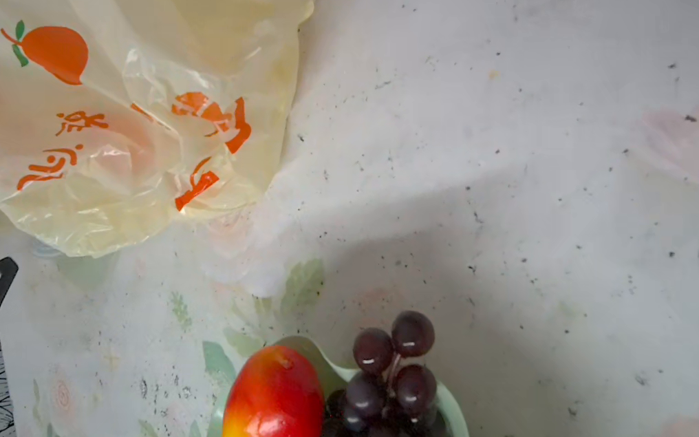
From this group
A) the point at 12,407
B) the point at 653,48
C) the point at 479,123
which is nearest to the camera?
the point at 653,48

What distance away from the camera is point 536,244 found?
236mm

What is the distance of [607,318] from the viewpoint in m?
0.22

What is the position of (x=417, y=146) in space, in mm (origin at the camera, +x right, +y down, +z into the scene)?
(37, -38, 264)

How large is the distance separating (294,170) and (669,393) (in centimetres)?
22.7

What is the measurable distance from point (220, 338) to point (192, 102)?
211mm

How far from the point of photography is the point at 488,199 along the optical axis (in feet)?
0.81

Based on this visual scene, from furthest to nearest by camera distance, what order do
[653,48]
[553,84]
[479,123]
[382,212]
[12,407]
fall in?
[12,407] > [382,212] > [479,123] > [553,84] > [653,48]

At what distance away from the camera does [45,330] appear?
0.56 meters

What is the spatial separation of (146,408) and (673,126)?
463 millimetres

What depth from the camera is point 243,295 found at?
35.3 centimetres

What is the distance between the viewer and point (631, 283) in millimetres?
216

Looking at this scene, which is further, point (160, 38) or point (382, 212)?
point (382, 212)

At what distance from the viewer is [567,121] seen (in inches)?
8.79

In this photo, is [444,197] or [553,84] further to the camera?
[444,197]

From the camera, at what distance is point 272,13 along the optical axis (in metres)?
0.26

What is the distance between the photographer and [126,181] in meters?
0.25

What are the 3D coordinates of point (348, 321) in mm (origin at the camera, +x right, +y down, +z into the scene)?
(-2, 63, 301)

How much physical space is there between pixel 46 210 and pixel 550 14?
297 mm

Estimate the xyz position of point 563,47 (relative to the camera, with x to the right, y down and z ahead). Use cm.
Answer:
(9.7, -7.4, 22.1)

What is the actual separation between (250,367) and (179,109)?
0.12 metres

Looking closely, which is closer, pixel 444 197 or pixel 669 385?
pixel 669 385

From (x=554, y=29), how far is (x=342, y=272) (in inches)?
6.78
